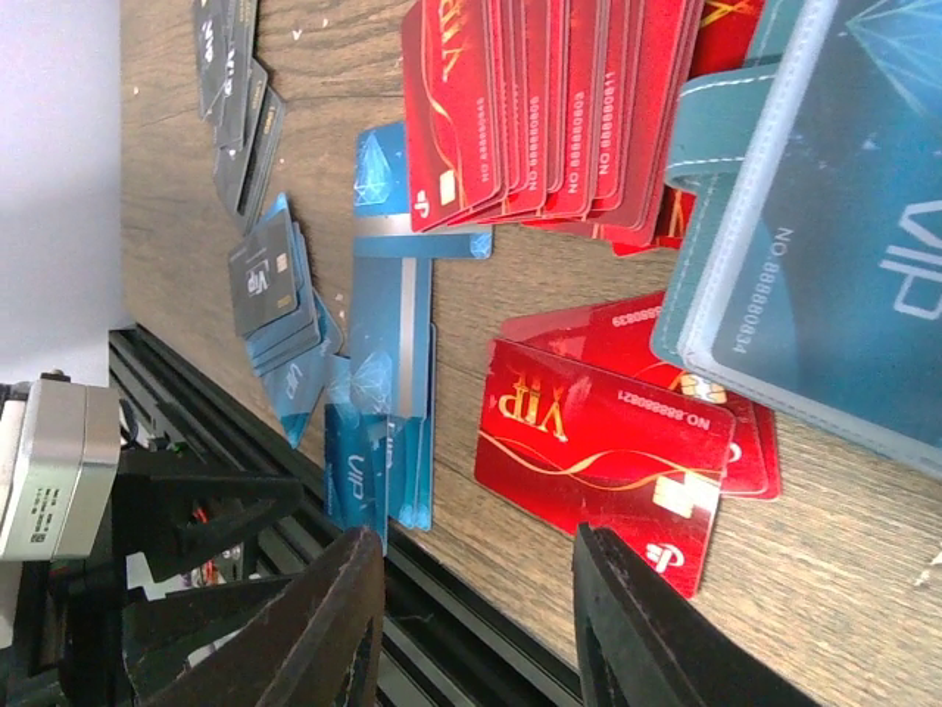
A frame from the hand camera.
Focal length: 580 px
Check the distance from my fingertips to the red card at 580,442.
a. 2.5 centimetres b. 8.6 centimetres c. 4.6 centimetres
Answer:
b
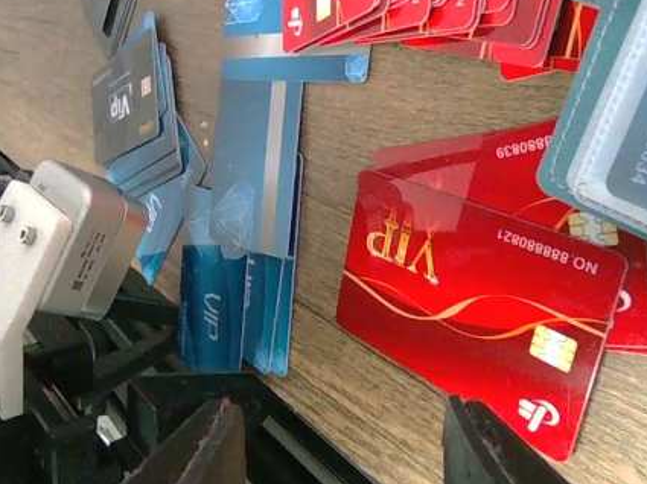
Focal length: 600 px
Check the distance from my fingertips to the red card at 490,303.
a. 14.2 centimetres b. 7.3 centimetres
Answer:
b
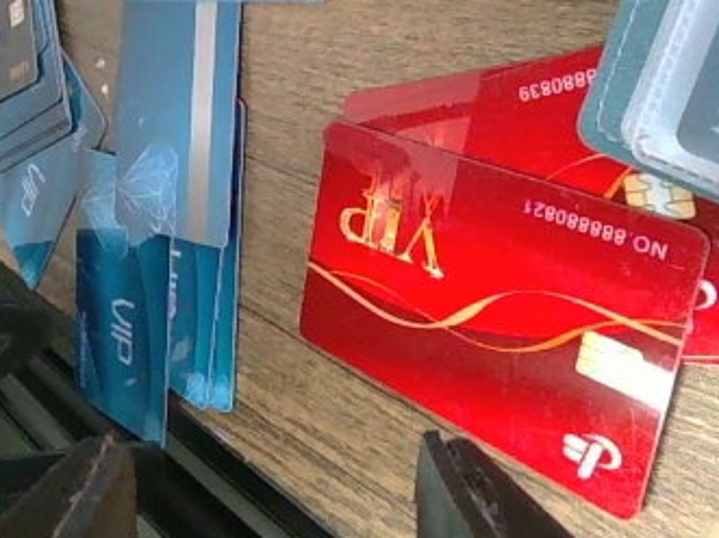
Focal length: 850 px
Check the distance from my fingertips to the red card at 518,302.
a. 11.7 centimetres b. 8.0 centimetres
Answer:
b
